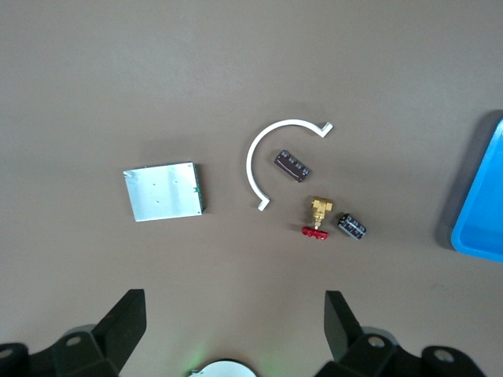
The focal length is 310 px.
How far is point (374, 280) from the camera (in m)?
0.617
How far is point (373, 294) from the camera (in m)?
0.625
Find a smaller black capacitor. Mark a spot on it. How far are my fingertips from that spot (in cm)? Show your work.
Where the fingertips would meet: at (234, 306), depth ≈ 16.4 cm
Smaller black capacitor: at (348, 223), depth ≈ 56.2 cm
Forward = object depth - fingertip depth = 56.2 - 16.4 = 39.8 cm
Right of the fingertips ≈ 18.5 cm
Down from the fingertips ≈ -0.4 cm
Straight-line distance = √(forward² + right² + down²) = √(39.8² + 18.5² + (-0.4)²) = 43.9 cm
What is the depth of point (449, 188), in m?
0.560
